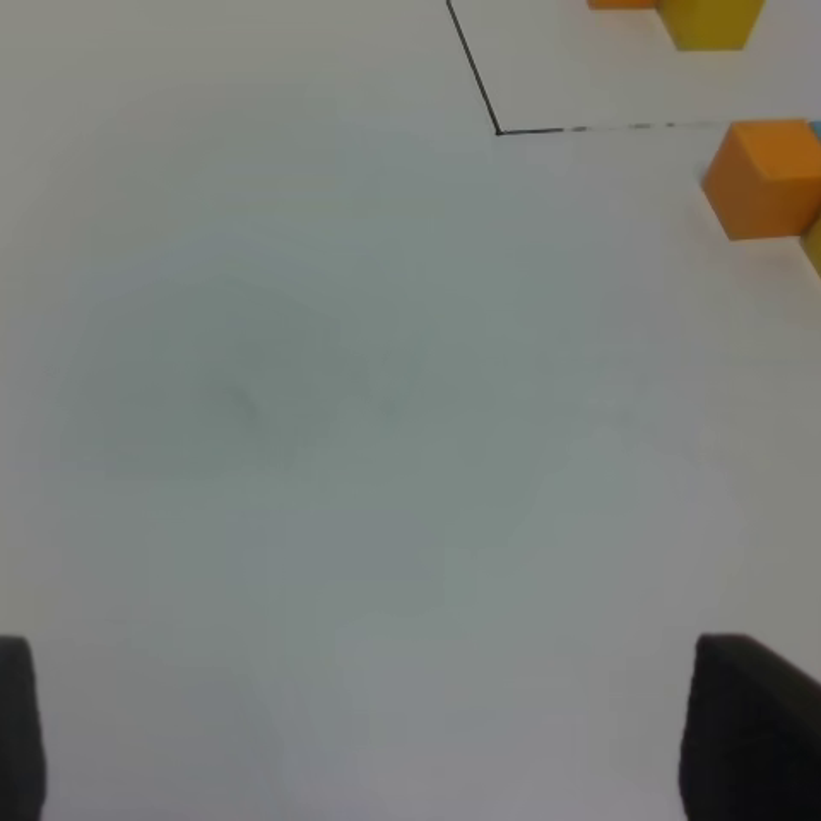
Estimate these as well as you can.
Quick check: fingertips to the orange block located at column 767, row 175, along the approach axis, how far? 36.8cm in the pointing direction.
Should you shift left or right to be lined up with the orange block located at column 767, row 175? Looks like right.
